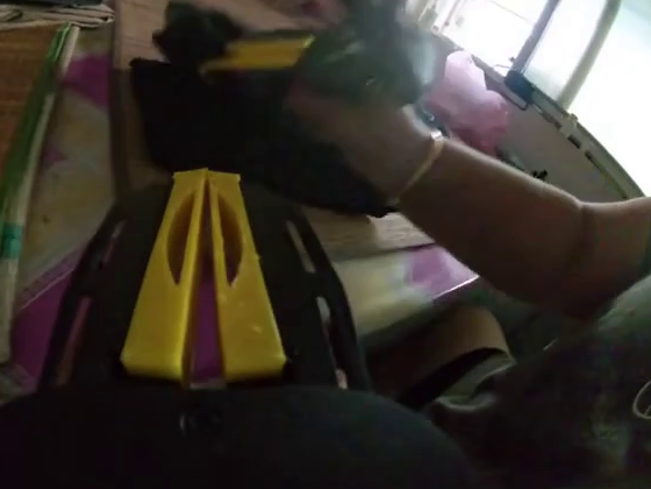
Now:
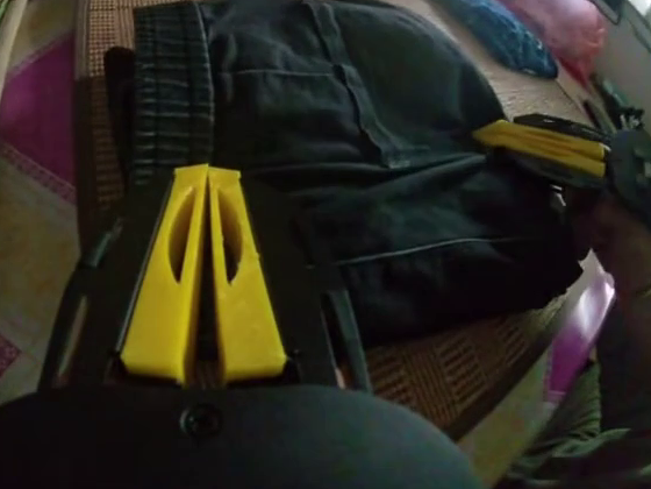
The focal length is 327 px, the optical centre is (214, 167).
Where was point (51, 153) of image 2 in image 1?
[96, 95]
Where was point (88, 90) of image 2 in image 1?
[119, 75]
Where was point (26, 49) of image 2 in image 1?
[80, 52]
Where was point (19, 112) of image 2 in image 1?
[77, 76]
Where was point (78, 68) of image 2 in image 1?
[113, 66]
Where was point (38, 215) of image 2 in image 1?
[87, 114]
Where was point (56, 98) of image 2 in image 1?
[99, 76]
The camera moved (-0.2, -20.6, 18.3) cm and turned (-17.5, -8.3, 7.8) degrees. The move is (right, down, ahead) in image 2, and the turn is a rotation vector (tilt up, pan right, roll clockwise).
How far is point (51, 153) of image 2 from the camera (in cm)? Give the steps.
Match in image 1: (96, 95)
Lens distortion: too large to triangulate
Depth by eye ≈ 23.7 cm
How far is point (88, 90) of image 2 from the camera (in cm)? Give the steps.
Match in image 1: (119, 75)
Lens distortion: small
Without the rotation = (119, 75) rotated by (17.5, 8.3, -7.8) degrees = (139, -28)
Disparity in y = -28 - 90 = -118 px
Pixels from centre = -28 - 167 = -195 px
Depth = (focal length * move down - pixels from centre * move ahead) / disparity = (327 * (-20.6) - (-195) * 18.3) / (-118) = (-6736.2 - (-3568.5)) / (-118) = -3167.7 / (-118) = 26.8 cm
